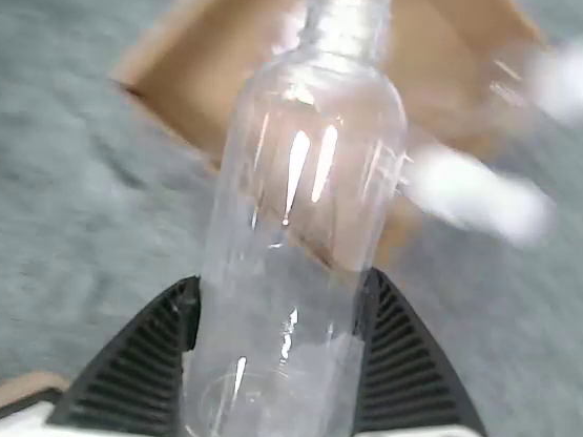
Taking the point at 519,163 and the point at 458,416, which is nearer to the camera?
the point at 458,416

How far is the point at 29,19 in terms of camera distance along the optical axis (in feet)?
0.781

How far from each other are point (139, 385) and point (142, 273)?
0.605 ft

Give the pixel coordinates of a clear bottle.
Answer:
[307, 214]

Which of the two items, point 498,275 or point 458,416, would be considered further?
point 498,275

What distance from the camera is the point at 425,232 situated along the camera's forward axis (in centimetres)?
29.4

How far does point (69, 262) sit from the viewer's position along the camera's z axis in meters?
0.261

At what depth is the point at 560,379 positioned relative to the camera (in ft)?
1.086

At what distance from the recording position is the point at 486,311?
1.021 ft

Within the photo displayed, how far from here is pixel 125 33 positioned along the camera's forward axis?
247 mm

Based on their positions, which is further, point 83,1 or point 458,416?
point 83,1

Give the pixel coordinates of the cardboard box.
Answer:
(204, 35)

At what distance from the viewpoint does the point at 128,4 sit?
24.5cm

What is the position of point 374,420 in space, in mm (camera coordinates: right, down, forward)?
(15, 37, 88)

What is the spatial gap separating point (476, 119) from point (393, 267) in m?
0.107

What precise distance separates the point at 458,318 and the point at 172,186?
198mm

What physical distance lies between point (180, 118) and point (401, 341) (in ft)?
0.658

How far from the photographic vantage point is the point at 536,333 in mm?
321

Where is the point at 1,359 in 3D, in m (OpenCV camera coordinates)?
(-0.158, 0.077, 0.262)
